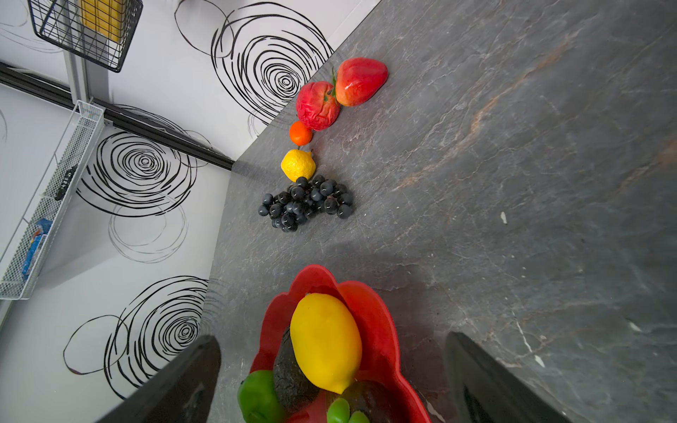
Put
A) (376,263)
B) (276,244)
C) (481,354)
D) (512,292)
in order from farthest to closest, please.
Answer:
(276,244), (376,263), (512,292), (481,354)

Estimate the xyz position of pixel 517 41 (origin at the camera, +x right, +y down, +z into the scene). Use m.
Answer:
(0.165, -0.140, 0.209)

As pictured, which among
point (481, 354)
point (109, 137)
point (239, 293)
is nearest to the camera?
point (481, 354)

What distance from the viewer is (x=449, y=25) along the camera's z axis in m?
0.272

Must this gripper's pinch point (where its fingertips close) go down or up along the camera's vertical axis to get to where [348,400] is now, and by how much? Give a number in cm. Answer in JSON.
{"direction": "down", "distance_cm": 8.9}

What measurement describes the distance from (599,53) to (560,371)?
19.9cm

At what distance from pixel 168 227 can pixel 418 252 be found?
0.793 meters

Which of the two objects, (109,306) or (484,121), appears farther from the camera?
(109,306)

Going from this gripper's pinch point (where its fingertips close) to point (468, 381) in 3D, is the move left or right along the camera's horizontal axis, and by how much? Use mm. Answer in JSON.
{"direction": "right", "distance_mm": 48}

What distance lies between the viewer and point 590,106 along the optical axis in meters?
0.161

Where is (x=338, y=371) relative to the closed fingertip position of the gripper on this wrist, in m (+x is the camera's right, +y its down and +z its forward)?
(0.006, 0.082, 0.114)

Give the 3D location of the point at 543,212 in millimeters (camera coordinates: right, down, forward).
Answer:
(149, 1, 165)

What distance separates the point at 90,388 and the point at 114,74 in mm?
737

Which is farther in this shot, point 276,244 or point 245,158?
point 245,158

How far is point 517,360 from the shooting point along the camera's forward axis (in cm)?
15.6

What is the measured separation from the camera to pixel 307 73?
1.895ft

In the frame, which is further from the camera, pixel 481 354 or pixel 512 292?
pixel 512 292

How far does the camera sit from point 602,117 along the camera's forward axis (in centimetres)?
15.5

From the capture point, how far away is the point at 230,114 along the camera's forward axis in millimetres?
722

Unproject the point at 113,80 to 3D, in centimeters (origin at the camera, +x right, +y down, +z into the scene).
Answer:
(-59.1, -33.0, 64.1)

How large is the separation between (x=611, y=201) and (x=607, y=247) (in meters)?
0.027

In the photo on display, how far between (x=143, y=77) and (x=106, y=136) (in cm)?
22.0

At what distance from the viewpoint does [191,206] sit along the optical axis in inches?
31.62

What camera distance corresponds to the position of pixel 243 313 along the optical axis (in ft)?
1.582

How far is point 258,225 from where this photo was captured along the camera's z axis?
1.785 feet

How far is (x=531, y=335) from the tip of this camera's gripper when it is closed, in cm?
14.5

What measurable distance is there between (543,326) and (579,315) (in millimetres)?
20
